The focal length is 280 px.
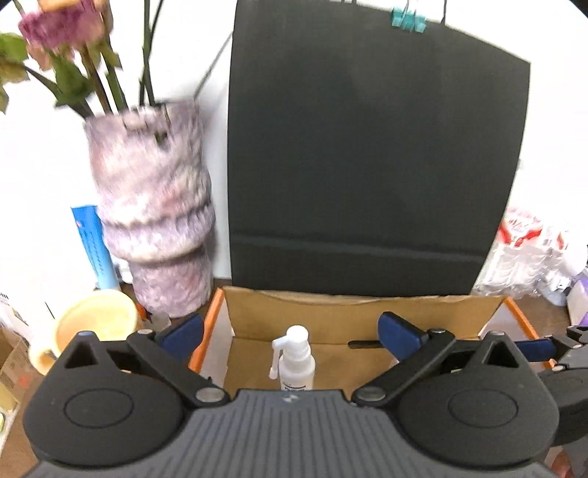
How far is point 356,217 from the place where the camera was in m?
0.215

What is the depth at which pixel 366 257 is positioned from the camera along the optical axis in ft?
0.765

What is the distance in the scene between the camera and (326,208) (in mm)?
213

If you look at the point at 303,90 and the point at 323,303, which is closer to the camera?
the point at 303,90

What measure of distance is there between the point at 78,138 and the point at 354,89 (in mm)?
388

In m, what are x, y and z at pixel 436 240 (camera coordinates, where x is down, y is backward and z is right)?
(-0.006, -0.221, 0.129)

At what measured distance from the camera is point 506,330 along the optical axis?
0.776 feet

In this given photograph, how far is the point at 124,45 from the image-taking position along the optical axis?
220 mm

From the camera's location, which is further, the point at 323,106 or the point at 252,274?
the point at 252,274

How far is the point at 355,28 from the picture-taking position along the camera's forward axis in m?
0.144

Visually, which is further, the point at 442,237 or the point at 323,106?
the point at 442,237

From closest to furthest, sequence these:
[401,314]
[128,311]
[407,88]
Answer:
[407,88], [128,311], [401,314]

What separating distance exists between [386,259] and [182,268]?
20.9 centimetres

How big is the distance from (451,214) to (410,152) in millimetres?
68

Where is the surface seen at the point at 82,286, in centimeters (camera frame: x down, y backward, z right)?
(8.2, -44.4, -43.3)

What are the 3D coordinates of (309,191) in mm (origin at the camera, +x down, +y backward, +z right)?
(-42, -207, 14)

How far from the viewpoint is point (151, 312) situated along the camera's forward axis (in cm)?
29.5

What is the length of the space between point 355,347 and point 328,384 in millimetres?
56

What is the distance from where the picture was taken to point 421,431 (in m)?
0.042

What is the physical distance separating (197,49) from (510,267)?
0.551 meters

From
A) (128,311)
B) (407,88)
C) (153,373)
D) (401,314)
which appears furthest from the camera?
(401,314)

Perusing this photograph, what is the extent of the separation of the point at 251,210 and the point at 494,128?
0.216 metres

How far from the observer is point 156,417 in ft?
0.151
